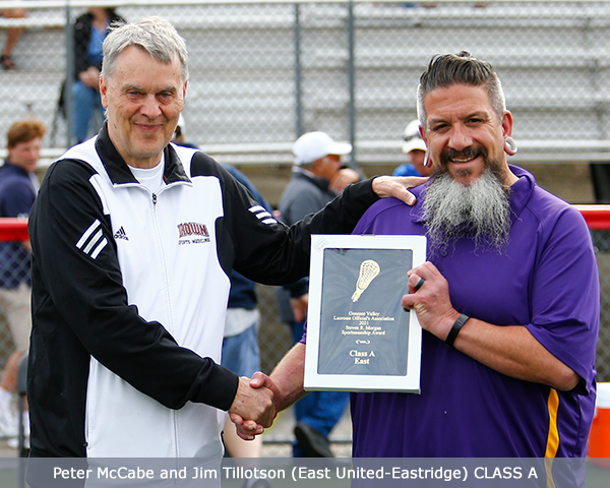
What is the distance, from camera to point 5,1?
765 centimetres

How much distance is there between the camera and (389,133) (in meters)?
7.99

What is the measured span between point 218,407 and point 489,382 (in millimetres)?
862

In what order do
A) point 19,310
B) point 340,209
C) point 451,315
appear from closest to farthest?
point 451,315
point 340,209
point 19,310

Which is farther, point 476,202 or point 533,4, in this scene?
point 533,4

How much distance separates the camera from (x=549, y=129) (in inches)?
317

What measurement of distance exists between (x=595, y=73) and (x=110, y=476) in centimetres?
782

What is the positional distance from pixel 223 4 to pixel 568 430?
6.04m

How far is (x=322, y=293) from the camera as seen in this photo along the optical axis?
2.22m

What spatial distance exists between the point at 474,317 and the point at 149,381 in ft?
3.31

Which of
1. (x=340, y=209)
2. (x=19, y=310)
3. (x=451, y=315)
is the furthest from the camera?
(x=19, y=310)

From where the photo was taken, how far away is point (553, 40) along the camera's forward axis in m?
8.14

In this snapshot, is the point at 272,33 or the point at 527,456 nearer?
the point at 527,456

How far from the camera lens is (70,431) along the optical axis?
2.20m

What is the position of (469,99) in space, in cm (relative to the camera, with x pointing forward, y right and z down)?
(215, 50, -44)

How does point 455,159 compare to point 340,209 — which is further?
point 340,209

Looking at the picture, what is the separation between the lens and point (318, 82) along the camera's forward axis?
8.00 m

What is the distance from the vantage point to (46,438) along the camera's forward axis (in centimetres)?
223

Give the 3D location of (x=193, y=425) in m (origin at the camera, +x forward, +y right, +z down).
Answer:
(2.34, -0.37, 0.61)

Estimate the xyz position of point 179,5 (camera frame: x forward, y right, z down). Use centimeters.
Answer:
(726, -130, -246)

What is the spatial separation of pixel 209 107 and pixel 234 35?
2.85 feet

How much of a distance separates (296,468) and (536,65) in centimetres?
568

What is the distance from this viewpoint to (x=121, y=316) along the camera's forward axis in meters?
2.15
